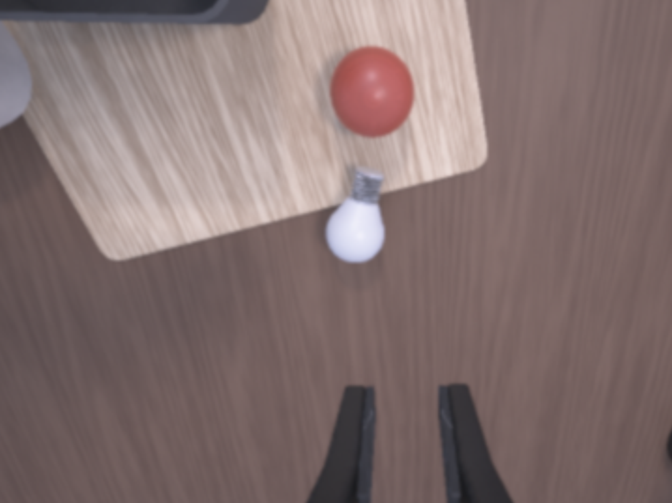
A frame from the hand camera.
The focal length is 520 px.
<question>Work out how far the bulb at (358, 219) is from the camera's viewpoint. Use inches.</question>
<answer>The camera is 11.3 inches from the bulb at (358, 219).</answer>
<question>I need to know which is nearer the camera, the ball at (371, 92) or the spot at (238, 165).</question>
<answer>The ball at (371, 92) is in front.</answer>
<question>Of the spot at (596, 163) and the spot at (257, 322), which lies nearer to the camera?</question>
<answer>That would be the spot at (596, 163).</answer>
